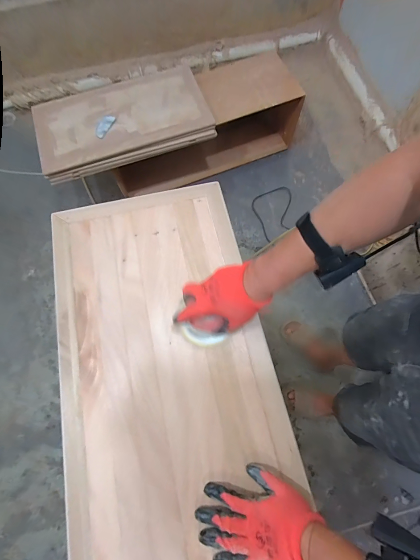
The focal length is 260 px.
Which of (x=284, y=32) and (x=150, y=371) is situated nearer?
(x=150, y=371)

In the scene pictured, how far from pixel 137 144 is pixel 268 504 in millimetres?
1213

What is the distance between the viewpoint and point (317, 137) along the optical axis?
5.111 feet

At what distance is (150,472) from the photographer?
43.6 centimetres

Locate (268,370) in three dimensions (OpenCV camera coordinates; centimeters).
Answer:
(11.2, 17.3, 49.4)

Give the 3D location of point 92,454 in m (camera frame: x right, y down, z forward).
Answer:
(-0.201, 0.299, 0.443)

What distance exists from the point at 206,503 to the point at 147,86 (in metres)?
1.44

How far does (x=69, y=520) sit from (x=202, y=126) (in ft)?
4.13

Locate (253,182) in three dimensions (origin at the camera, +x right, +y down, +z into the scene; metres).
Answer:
(0.250, -0.554, 1.467)

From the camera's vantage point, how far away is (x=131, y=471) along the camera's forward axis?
43.4 cm

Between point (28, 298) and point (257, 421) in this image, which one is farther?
point (28, 298)

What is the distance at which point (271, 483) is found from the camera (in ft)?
1.35

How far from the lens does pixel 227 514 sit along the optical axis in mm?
401

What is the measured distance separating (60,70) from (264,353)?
6.943 feet

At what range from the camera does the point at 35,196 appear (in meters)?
1.45

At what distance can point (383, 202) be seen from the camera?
303 mm

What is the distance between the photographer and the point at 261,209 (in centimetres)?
143.1

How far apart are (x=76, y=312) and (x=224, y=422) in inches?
13.97

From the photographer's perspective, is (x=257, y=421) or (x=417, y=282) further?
(x=417, y=282)

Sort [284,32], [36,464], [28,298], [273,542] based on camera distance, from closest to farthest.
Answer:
[273,542], [36,464], [28,298], [284,32]

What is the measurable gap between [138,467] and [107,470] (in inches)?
2.07

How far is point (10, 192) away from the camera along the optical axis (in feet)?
4.62

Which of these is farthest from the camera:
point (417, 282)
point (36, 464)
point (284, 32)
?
point (284, 32)
